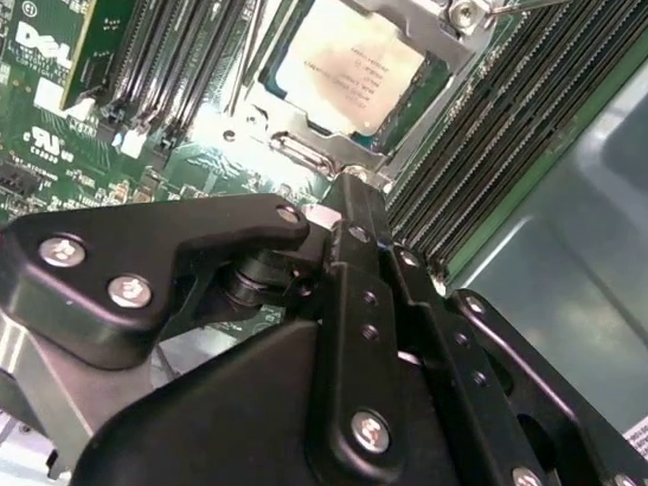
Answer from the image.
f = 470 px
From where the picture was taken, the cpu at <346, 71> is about 0.17 meters away.
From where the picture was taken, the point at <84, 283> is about 0.07 meters away.
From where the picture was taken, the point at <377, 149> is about 0.19 meters away.
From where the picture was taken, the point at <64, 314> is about 0.07 meters away.
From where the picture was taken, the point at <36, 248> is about 0.07 meters away.
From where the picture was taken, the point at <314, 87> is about 0.17 meters away.
